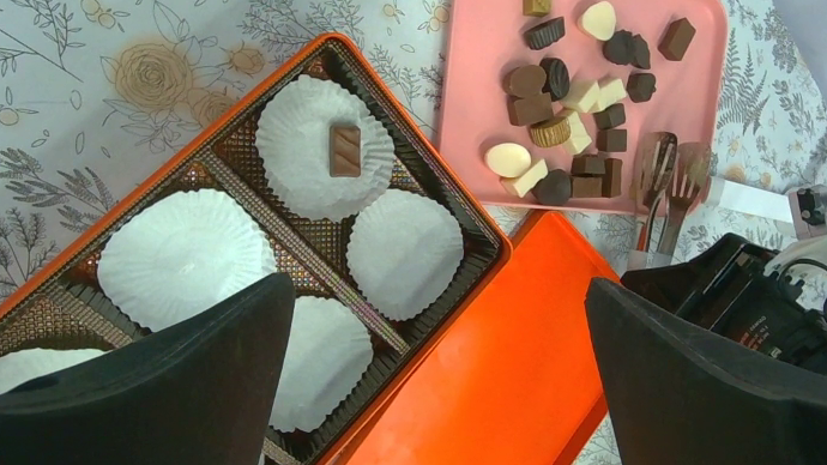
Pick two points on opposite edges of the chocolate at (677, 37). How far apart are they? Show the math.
True span ≈ 4.2 cm
Endpoints: (666, 58), (687, 19)
Apparent span = √((687 - 666)² + (58 - 19)²) = 44 px
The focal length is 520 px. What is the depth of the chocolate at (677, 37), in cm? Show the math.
Depth = focal length · true span / apparent span = 520 · 4.2 / 44 = 49.6 cm
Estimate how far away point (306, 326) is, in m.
0.36
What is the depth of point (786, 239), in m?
0.63
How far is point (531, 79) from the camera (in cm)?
41.4
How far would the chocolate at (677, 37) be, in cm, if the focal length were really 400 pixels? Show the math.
Depth = focal length · true span / apparent span = 400 · 4.2 / 44 = 38.2 cm
